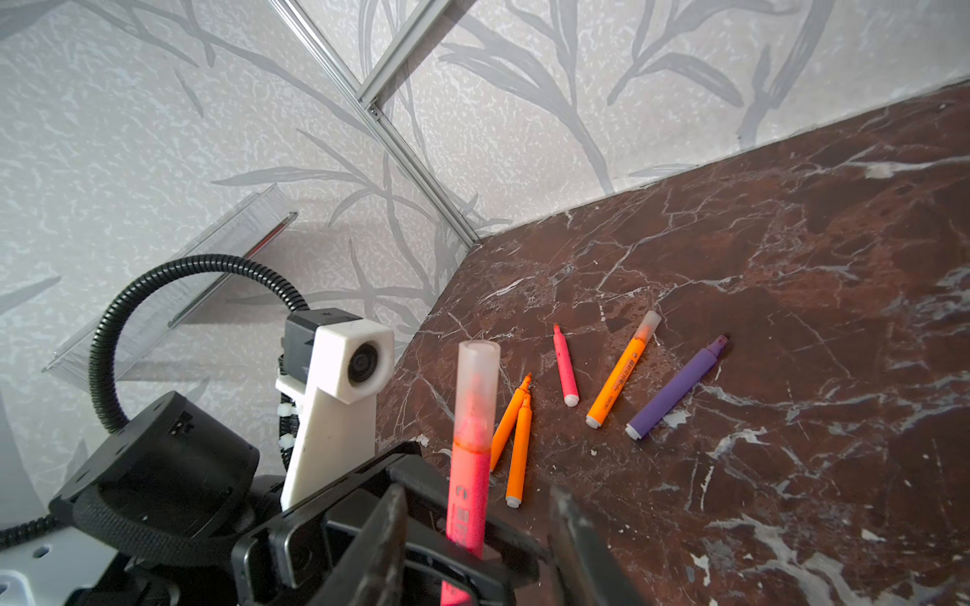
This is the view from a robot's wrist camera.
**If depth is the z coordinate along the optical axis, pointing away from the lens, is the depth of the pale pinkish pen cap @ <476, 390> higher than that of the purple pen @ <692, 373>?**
no

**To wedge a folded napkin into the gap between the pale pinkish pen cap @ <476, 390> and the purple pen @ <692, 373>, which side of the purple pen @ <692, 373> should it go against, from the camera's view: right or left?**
left

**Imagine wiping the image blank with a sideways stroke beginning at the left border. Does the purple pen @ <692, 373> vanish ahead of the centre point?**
no

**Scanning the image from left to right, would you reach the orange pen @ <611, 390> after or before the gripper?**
after

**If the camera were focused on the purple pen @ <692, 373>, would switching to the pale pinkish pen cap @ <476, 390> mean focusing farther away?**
no

